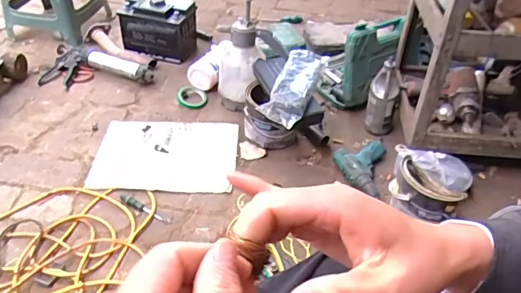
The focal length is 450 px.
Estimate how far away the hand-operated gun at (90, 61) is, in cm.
140.4
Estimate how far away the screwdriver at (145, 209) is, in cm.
107.1
